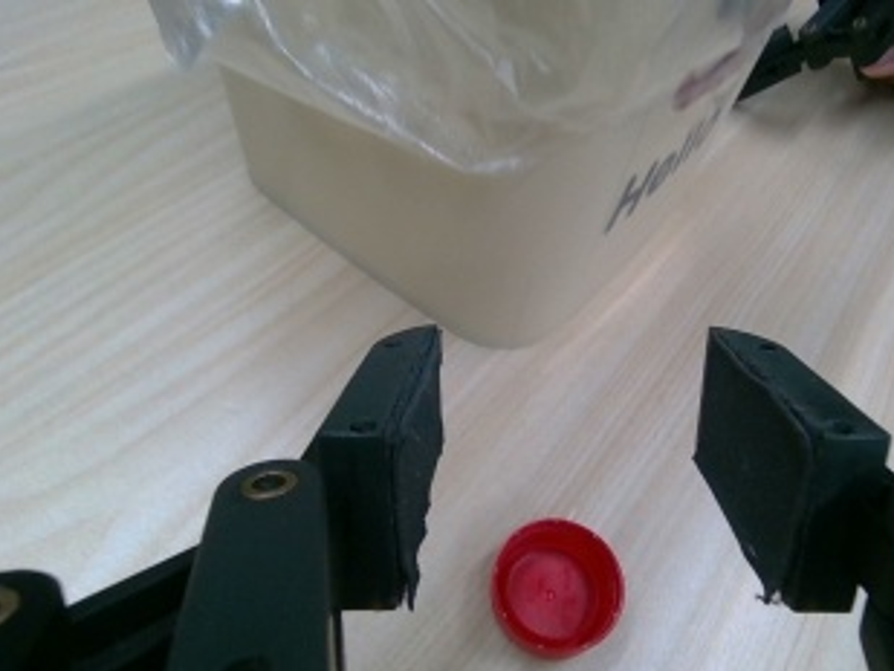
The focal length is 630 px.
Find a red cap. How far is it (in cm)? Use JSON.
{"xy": [556, 579], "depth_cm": 16.6}
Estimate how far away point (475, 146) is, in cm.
13.8
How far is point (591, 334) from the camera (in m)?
0.220
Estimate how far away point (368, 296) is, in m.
0.214
